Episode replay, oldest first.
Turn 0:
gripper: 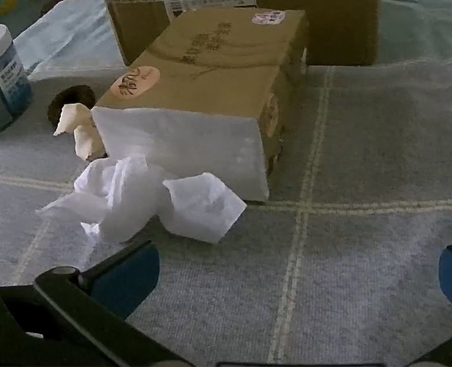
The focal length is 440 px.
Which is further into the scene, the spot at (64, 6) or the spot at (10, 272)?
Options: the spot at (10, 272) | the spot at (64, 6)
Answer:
the spot at (64, 6)
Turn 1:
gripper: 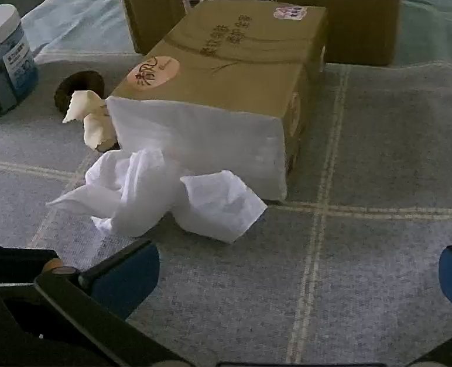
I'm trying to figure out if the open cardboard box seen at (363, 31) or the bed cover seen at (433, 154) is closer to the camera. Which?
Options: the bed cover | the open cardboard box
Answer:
the bed cover
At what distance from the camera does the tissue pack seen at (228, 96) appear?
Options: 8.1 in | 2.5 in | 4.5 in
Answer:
8.1 in
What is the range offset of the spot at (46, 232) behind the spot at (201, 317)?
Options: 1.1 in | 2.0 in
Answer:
2.0 in
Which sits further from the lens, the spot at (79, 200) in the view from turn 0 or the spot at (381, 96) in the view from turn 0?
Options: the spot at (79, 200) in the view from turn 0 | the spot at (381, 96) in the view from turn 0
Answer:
the spot at (381, 96) in the view from turn 0
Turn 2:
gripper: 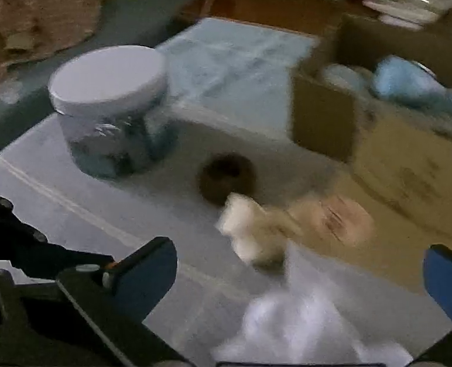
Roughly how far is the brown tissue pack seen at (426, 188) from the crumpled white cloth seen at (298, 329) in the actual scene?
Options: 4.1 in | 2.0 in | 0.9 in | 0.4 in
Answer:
4.1 in
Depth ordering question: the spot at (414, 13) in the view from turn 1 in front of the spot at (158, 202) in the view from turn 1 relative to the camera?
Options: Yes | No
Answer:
No
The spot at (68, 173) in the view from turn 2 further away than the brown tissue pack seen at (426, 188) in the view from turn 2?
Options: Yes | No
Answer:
Yes
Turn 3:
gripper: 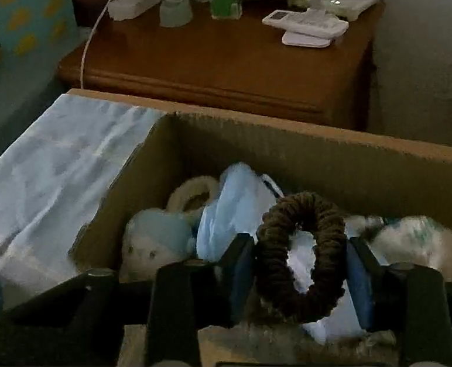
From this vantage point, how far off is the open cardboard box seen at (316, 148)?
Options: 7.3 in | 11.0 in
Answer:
11.0 in
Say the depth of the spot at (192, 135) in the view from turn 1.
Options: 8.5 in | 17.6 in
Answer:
8.5 in
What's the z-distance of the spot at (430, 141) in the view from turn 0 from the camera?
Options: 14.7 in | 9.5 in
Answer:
9.5 in
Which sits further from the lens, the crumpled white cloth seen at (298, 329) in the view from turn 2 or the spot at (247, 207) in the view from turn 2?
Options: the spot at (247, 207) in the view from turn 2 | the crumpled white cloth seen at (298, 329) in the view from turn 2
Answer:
the spot at (247, 207) in the view from turn 2
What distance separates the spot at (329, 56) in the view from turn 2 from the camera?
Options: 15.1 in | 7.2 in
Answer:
15.1 in
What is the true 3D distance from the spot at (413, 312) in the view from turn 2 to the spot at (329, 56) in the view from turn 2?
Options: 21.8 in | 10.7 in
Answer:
10.7 in
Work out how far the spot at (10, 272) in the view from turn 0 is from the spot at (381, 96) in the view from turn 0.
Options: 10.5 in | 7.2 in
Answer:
10.5 in
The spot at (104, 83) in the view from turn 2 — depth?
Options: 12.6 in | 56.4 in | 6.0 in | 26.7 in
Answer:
12.6 in
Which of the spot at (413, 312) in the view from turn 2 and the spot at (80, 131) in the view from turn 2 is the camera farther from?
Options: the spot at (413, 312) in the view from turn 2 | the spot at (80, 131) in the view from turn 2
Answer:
the spot at (80, 131) in the view from turn 2
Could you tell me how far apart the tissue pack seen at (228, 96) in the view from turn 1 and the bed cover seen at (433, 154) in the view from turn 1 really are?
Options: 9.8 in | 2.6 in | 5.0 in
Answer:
5.0 in
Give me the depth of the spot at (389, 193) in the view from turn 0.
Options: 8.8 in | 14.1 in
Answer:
8.8 in
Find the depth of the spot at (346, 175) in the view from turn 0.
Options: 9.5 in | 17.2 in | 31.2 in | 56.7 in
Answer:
9.5 in
